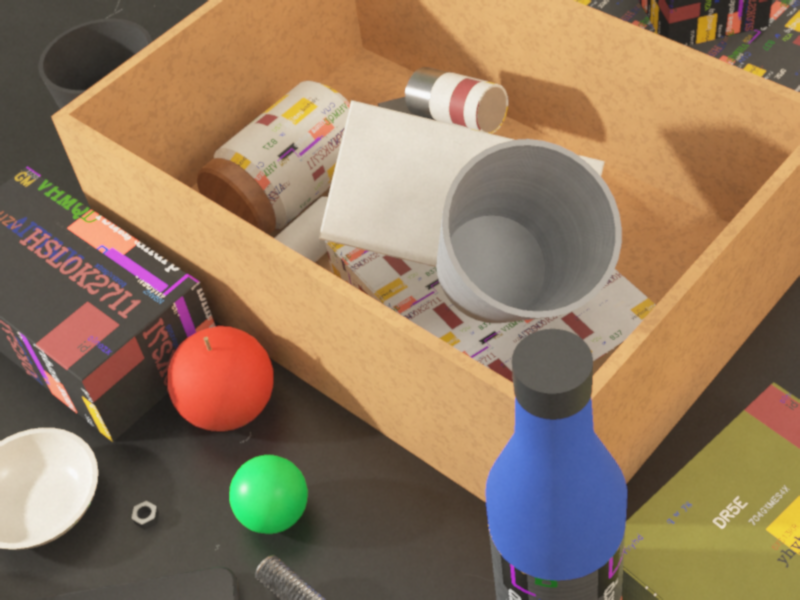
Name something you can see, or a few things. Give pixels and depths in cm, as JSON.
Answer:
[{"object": "box", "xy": [89, 305], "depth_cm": 73.6}, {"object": "bottle", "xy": [555, 482], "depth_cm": 49.8}]

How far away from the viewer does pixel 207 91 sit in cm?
84.4

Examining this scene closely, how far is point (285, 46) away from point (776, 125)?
348 mm

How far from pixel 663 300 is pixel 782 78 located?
0.301 metres

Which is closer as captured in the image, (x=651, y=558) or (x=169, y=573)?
(x=651, y=558)

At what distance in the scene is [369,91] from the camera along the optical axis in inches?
36.26

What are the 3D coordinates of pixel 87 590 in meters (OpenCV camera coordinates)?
(-0.168, 0.157, 0.677)

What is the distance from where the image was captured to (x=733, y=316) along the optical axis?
70.3 cm

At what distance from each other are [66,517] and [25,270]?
153mm

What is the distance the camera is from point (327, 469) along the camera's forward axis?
2.361 feet

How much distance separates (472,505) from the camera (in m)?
0.694

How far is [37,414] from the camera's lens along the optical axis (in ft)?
2.519

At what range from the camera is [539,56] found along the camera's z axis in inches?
32.34

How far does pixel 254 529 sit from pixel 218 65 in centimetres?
32.7

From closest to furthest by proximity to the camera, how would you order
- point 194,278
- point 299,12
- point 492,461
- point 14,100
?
point 492,461, point 194,278, point 299,12, point 14,100

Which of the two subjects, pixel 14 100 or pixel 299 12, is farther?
pixel 14 100

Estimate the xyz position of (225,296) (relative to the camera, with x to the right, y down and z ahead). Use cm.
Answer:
(-10.5, -0.2, 75.9)

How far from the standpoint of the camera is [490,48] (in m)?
0.850
